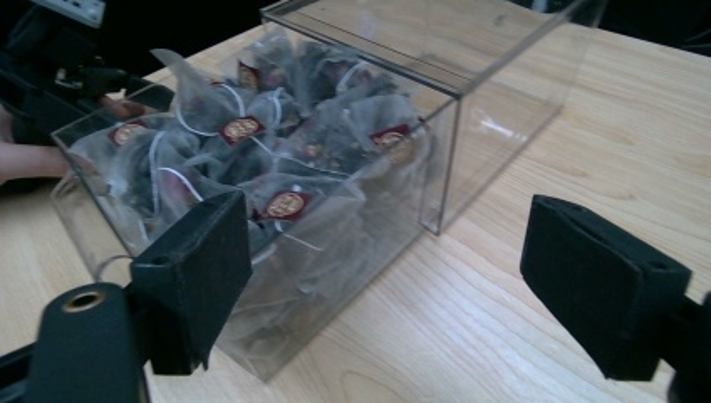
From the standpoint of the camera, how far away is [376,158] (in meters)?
0.17

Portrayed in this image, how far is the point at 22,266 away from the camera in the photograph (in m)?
0.26

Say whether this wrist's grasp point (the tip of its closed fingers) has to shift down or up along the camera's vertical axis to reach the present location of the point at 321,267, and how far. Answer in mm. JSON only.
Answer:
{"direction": "down", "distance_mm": 25}

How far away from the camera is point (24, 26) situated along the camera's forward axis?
232 mm

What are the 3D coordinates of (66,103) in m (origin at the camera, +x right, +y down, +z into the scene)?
(-0.197, -0.067, 0.247)

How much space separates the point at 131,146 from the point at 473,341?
0.676ft

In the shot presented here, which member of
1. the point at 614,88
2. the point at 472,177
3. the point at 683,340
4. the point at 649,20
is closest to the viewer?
the point at 683,340

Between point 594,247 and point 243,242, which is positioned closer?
point 594,247

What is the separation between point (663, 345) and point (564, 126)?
0.937 ft

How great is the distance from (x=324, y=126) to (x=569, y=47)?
19.0 cm

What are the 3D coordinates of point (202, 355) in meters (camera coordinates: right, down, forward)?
(-0.030, 0.030, 0.070)

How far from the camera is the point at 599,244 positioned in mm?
72

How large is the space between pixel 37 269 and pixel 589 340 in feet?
1.06

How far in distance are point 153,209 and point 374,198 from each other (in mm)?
108

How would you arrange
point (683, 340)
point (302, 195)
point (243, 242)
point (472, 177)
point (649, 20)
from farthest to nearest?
point (649, 20)
point (472, 177)
point (302, 195)
point (243, 242)
point (683, 340)

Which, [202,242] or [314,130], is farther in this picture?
[314,130]

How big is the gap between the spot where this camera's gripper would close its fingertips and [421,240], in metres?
0.14

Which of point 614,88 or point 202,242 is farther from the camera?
point 614,88

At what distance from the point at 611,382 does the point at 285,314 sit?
16.5 cm

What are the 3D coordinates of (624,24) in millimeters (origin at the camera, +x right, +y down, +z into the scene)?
(1065, -698, 1428)

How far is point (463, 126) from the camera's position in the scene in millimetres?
182

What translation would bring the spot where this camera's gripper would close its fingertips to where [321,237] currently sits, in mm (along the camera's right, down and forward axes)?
(-24, 9, 49)

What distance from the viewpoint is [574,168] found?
27.6 cm

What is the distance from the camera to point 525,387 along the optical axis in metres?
0.18

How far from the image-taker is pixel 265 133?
179mm

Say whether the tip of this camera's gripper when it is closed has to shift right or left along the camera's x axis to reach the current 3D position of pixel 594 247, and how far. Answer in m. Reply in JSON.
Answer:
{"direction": "right", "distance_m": 0.039}

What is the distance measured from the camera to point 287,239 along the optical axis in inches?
5.84
